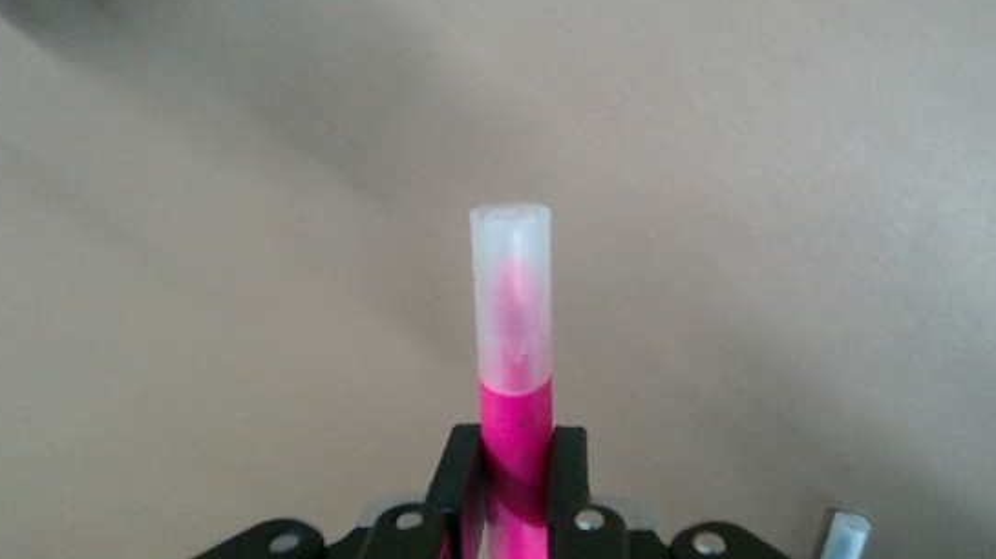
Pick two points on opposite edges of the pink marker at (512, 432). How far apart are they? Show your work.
True span: about 1.4 cm
Opposite edges: (483, 433), (550, 432)
Apparent span = sqrt((550 - 483)^2 + (433 - 432)^2) = 67 px
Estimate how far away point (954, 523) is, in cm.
32.4
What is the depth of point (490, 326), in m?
0.14
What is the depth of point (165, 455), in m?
0.36
